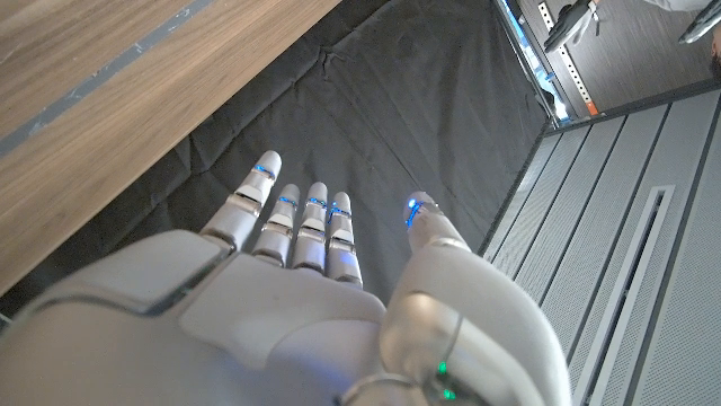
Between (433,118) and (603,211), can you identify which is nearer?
(433,118)

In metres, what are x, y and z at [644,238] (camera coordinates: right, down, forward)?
(1.380, 0.129, 1.189)

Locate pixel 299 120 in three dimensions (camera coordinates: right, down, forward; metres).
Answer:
(-0.137, -0.199, 0.603)

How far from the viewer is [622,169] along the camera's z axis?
1468mm

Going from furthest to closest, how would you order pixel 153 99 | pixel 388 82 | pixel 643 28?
1. pixel 643 28
2. pixel 388 82
3. pixel 153 99

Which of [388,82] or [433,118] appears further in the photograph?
[433,118]

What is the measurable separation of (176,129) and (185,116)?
0.029m

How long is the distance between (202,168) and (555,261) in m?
1.737

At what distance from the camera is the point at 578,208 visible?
4.977ft

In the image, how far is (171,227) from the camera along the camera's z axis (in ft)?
1.585

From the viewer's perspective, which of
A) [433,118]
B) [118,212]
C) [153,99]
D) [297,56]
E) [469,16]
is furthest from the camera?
[469,16]

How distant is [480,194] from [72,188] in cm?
98.7

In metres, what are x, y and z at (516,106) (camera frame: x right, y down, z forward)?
(0.642, -0.379, 0.995)

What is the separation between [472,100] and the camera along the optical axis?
884mm

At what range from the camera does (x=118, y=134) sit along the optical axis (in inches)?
13.05

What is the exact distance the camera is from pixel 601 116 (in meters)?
1.781

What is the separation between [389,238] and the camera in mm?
701

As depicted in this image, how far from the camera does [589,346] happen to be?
1077 millimetres

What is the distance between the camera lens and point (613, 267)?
1197 millimetres

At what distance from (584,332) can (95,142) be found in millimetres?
1681

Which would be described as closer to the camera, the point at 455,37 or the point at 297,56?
the point at 297,56

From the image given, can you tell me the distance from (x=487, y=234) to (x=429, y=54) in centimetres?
59.5

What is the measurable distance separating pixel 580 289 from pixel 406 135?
1.220 metres
